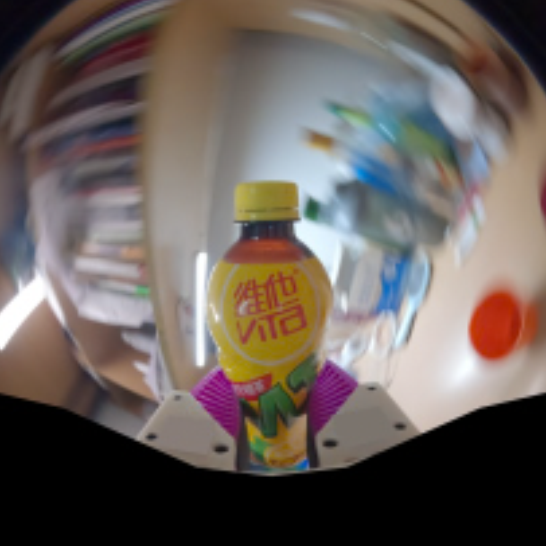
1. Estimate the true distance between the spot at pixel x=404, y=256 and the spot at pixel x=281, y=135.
approx. 41.5 centimeters
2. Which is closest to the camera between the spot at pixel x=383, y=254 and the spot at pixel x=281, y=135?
the spot at pixel x=383, y=254
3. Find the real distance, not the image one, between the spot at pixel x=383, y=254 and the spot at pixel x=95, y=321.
approx. 84.7 centimeters
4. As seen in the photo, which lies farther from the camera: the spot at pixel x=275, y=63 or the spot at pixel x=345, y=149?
the spot at pixel x=275, y=63
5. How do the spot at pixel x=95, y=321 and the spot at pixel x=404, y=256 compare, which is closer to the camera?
the spot at pixel x=404, y=256
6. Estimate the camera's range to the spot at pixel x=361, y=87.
approx. 42.4 centimeters
